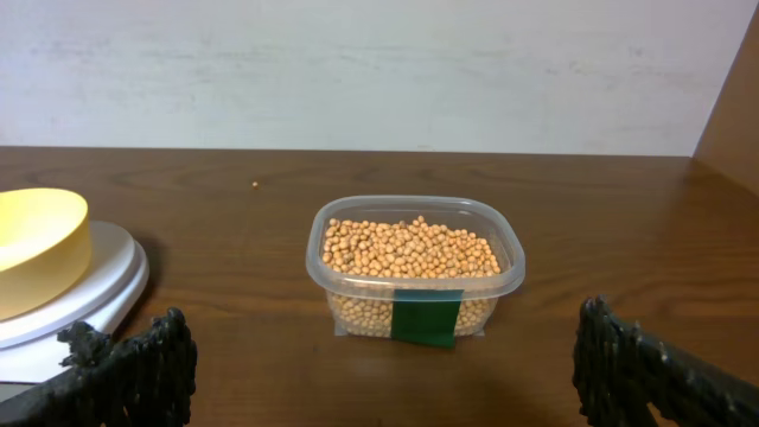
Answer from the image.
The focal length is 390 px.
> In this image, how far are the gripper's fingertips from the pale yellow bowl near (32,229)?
14.3 in
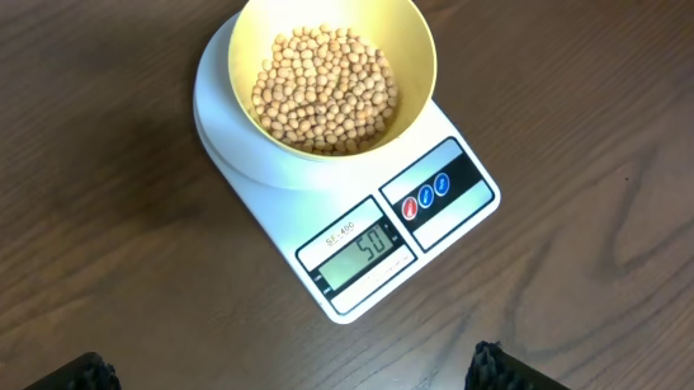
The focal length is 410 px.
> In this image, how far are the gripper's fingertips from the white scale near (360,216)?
7.8 in
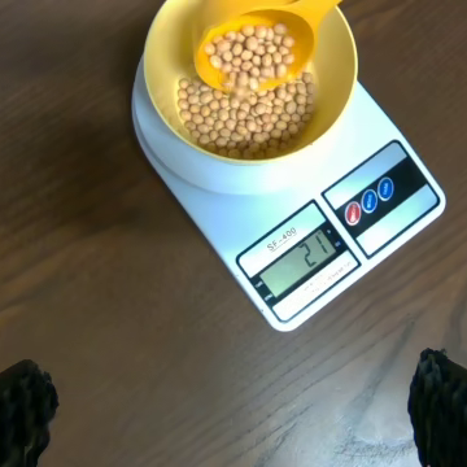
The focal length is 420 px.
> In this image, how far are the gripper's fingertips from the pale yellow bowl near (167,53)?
8.3 in
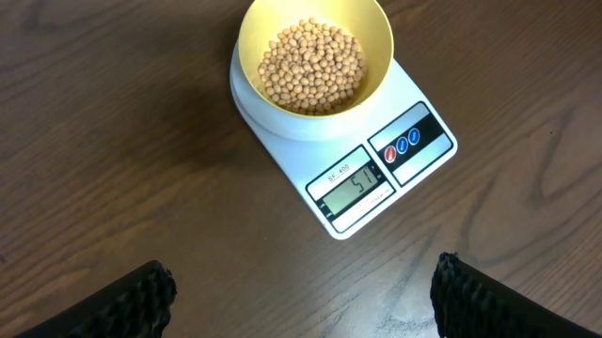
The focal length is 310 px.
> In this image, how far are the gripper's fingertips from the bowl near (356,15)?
9.6 in
